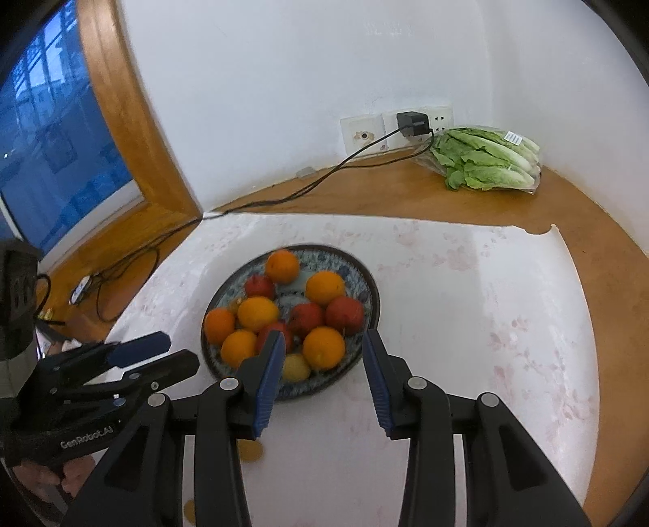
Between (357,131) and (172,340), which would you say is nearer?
(172,340)

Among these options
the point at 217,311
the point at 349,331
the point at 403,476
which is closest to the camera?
the point at 403,476

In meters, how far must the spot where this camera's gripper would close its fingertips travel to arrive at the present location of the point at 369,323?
0.077

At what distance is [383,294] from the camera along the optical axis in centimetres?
23.4

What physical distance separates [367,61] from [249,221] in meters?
0.383

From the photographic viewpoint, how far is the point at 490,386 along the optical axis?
144mm

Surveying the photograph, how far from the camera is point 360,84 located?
37.9 centimetres

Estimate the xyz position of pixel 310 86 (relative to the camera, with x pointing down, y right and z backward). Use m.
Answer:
(-0.341, -0.026, -0.369)

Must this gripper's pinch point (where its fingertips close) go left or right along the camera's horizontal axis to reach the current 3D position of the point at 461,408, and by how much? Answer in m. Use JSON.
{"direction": "right", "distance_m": 0.045}

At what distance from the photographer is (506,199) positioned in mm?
301

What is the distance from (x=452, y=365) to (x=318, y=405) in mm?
109

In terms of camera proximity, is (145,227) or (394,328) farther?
(145,227)

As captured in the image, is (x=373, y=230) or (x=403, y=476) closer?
(x=403, y=476)

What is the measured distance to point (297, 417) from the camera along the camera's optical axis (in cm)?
16.9

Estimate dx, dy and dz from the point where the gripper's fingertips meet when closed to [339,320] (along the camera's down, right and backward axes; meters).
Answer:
(0.001, 0.010, -0.061)

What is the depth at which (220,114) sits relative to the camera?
361mm

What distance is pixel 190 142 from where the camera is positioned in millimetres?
377

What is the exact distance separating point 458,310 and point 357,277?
10.1 cm

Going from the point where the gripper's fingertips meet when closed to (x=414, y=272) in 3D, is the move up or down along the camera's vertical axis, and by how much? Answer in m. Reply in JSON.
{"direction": "up", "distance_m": 0.036}

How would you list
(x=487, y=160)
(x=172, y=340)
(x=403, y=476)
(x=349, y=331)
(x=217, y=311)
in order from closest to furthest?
1. (x=403, y=476)
2. (x=349, y=331)
3. (x=217, y=311)
4. (x=172, y=340)
5. (x=487, y=160)

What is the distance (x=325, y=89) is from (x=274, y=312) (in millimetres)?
413

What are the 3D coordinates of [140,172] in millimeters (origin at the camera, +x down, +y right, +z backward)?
(-196, -364, -363)

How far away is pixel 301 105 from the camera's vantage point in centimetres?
39.0

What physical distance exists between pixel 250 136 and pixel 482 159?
41.1 cm

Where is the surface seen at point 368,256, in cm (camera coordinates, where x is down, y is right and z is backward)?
(-1.7, 4.8, -27.6)

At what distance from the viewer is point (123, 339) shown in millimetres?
262

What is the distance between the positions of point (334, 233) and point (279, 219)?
10.6 centimetres
